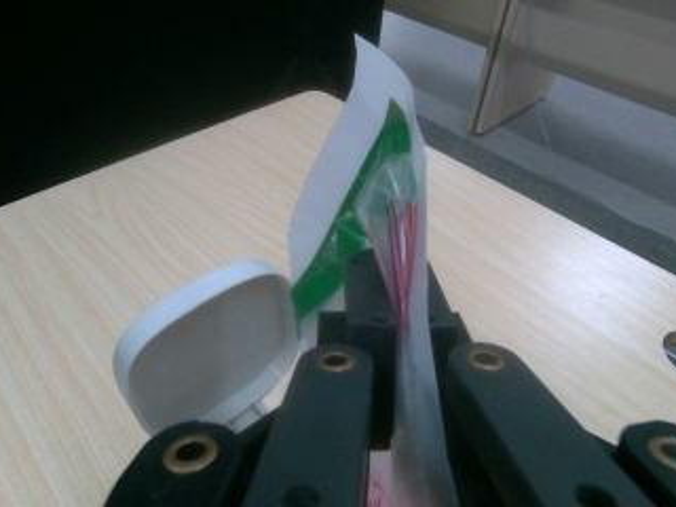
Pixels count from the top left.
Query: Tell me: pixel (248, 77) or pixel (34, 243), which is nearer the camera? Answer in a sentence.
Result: I'd say pixel (34, 243).
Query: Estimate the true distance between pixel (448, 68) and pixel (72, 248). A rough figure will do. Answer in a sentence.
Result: It comes to 2.17 metres.
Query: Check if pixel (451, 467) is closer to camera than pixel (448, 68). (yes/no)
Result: yes
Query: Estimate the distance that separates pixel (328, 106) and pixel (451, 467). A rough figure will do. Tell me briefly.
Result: 0.59 metres
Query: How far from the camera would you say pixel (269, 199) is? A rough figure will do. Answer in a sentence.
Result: Its depth is about 0.47 metres.
